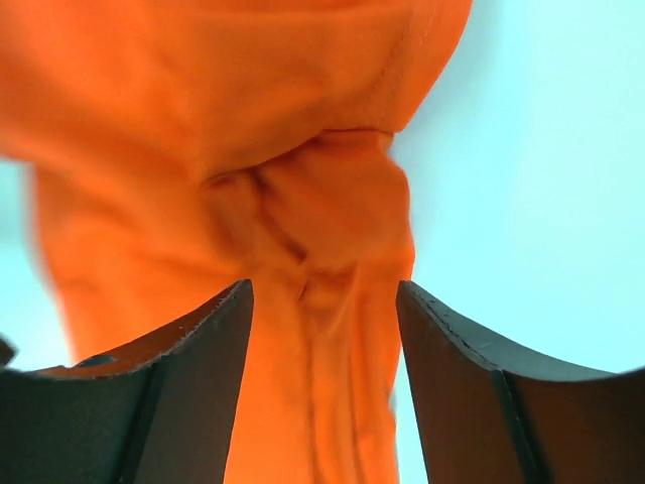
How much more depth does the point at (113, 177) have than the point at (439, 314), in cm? 6 centimetres.
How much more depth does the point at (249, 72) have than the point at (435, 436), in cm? 5 centimetres.
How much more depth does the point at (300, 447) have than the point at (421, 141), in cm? 3 centimetres.
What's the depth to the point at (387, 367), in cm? 19 centimetres.
